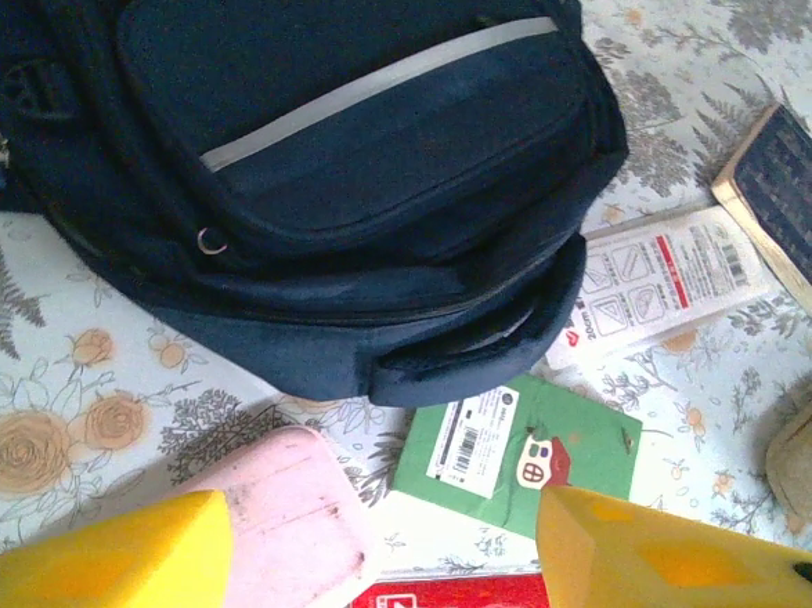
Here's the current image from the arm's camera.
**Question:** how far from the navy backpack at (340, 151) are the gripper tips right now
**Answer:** 191 millimeters

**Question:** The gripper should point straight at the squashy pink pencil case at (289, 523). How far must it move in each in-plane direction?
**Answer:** 42 millimeters to the left, 127 millimeters down

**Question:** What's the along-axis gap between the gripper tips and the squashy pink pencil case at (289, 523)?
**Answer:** 116 millimeters

